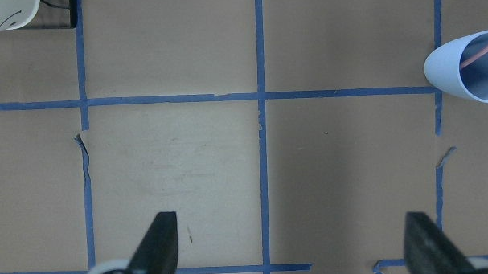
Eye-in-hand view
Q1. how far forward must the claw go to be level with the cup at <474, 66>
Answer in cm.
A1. Something like 32.9 cm.

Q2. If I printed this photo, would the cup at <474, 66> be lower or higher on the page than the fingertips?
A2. The cup at <474, 66> is higher in the photo.

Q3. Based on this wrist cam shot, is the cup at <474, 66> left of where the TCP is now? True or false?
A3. False.

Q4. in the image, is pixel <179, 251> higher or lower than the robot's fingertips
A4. In the image, pixel <179, 251> appears lower than the robot's fingertips.

